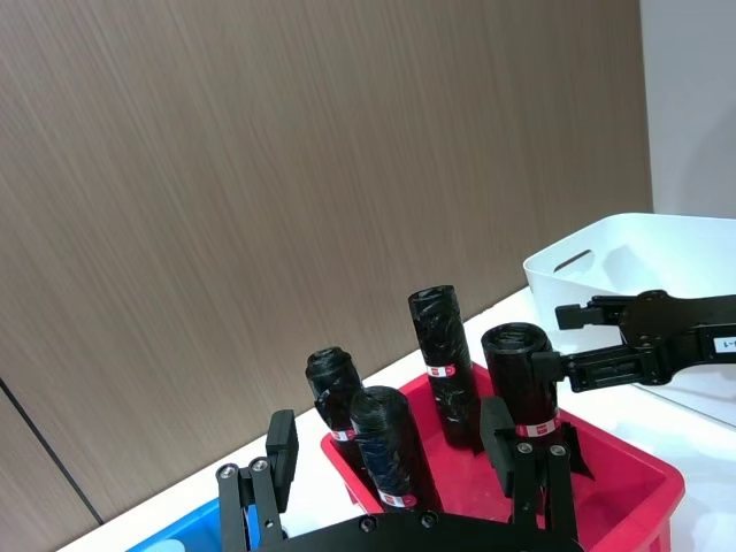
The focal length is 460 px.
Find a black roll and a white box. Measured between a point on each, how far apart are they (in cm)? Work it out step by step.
Black roll: pixel (386, 437), depth: about 28.6 cm
White box: pixel (629, 253), depth: about 62.0 cm
Offset across the image: about 37.0 cm
Depth offset = 62.0 - 28.6 = 33.4 cm
Total distance = sqrt(offset across the image^2 + depth offset^2) = sqrt(37.0^2 + 33.4^2) = 49.8 cm
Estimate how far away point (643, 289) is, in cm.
62.2
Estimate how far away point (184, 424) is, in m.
0.54
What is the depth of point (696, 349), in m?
0.26
